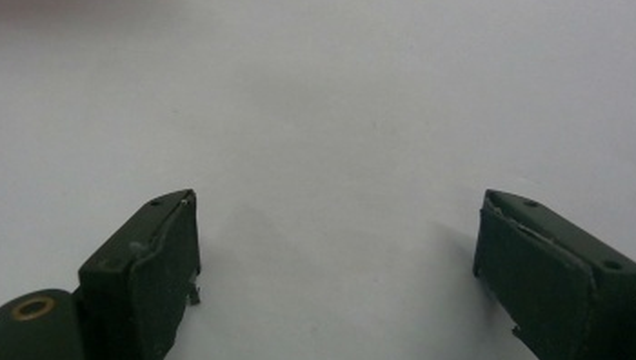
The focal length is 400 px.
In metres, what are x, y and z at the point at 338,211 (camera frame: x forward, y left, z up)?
(0.118, -0.006, -0.010)

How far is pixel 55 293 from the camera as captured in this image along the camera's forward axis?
0.06 m

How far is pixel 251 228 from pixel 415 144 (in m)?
0.06

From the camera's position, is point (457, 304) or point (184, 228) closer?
point (184, 228)

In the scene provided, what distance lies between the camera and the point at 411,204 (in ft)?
0.40

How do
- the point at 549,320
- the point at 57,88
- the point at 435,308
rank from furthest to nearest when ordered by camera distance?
the point at 57,88 → the point at 435,308 → the point at 549,320

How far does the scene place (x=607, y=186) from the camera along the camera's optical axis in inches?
4.92

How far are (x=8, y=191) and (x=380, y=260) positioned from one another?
4.52 inches

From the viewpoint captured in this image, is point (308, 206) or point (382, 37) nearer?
point (308, 206)

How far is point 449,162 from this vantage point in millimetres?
128

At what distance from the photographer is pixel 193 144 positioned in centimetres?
12.8

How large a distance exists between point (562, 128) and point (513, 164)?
24 mm

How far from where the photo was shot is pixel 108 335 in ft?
0.20

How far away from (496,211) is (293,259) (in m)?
0.05

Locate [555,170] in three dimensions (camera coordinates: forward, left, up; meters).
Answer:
(0.127, -0.075, 0.003)

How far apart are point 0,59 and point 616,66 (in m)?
0.23

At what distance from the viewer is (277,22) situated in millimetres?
158

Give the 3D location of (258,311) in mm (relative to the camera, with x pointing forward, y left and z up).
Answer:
(103, 16, -35)

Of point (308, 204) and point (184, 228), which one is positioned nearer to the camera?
point (184, 228)

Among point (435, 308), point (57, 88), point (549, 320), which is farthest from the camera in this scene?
point (57, 88)

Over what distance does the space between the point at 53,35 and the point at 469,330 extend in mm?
179

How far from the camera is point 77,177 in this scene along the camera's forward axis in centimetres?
12.1

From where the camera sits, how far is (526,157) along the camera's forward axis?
129 millimetres
